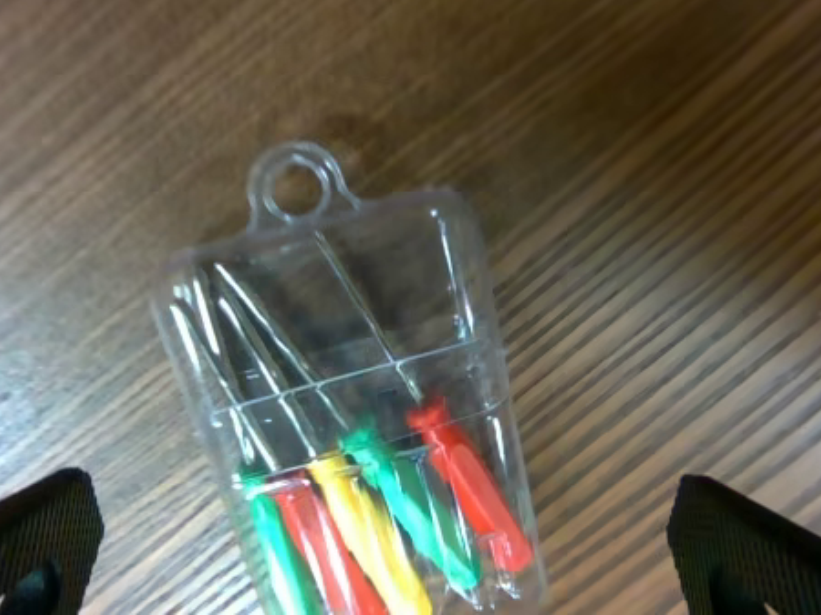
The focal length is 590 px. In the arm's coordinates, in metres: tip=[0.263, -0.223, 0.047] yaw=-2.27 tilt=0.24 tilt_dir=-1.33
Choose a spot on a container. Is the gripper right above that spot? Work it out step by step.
Container: pixel (329, 320)
Spot straight below the gripper: (355, 370)
Error right in the image: about -0.006 m
Error up in the image: about 0.013 m
Image right, in the arm's axes = (cos(yaw), sin(yaw)) = (cos(-2.27), sin(-2.27)) = (-0.644, -0.765)
Image up, in the arm's axes = (-sin(yaw), cos(yaw)) = (0.765, -0.644)
Move = error right * image right + error up * image up = -0.006 * (-0.644, -0.765) + 0.013 * (0.765, -0.644) = (0.014, -0.004) m
Target = tip + move = (0.263, -0.223) + (0.014, -0.004) = (0.277, -0.227) m
Distance to move = sqrt(0.014^2 + (-0.004)^2) = 0.015 m
Lined up (within 0.02 m)? 0.015 < 0.02, so yes
